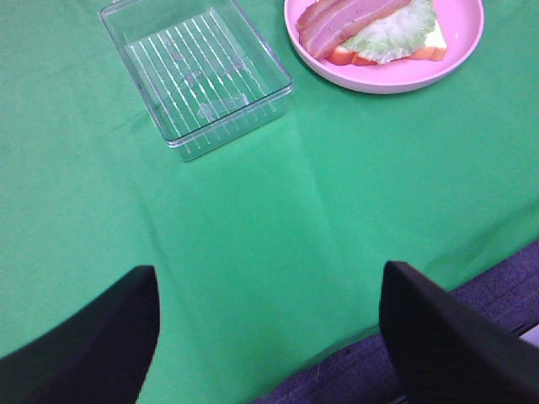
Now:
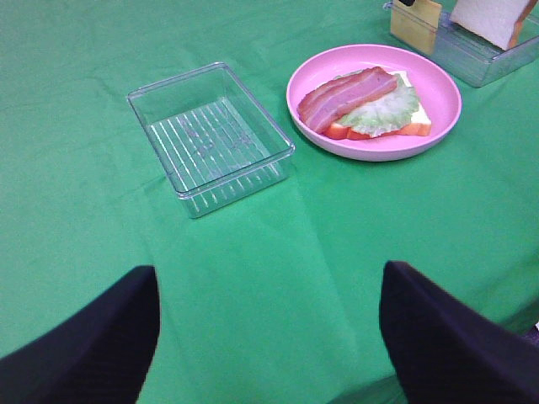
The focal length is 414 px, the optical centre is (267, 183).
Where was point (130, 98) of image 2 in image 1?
[104, 15]
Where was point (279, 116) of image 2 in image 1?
[275, 34]
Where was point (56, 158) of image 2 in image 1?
[29, 87]
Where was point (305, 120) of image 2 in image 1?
[305, 42]
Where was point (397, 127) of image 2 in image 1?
[409, 52]
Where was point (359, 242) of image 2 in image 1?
[359, 187]
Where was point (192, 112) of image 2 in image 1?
[176, 28]
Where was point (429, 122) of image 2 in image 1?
[444, 45]
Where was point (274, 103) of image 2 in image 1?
[270, 16]
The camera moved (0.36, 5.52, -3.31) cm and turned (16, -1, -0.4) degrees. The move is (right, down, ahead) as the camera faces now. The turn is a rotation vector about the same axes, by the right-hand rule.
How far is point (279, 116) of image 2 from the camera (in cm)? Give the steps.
Same point in image 1: (275, 34)
Lens distortion: small
Without the rotation = (275, 34) rotated by (-16, 1, 0.4) degrees = (282, 156)
Shift in y = 156 - 116 = 40 px
Pixels from centre = 156 - 183 = -27 px
Depth = (focal length * move down - pixels from centre * move ahead) / shift = (414 * 5.52 - (-27) * (-3.31)) / 40 = (2285.28 - 89.37) / 40 = 2195.91 / 40 = 54.9 cm
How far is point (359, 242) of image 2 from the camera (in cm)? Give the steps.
Same point in image 1: (359, 187)
Lens distortion: small
Without the rotation = (359, 187) rotated by (-16, 1, 0.4) degrees = (370, 307)
Shift in y = 307 - 242 = 65 px
Pixels from centre = 307 - 183 = 124 px
Depth = (focal length * move down - pixels from centre * move ahead) / shift = (414 * 5.52 - 124 * (-3.31)) / 65 = (2285.28 - (-410.44)) / 65 = 2695.72 / 65 = 41.5 cm
